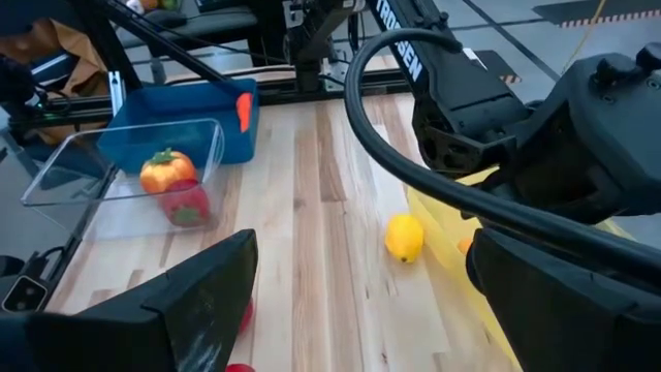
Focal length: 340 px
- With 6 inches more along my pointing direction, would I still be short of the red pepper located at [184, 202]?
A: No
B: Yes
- B
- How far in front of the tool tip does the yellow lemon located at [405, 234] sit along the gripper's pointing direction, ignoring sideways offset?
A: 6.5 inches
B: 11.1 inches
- B
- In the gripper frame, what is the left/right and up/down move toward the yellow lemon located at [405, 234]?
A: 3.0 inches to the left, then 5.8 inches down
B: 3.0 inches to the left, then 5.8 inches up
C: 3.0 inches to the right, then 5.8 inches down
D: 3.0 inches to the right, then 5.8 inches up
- C
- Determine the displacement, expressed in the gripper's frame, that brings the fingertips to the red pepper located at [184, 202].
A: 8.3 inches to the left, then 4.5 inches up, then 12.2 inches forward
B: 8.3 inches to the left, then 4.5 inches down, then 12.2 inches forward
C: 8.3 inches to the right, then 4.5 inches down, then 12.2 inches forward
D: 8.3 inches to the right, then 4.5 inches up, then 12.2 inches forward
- B
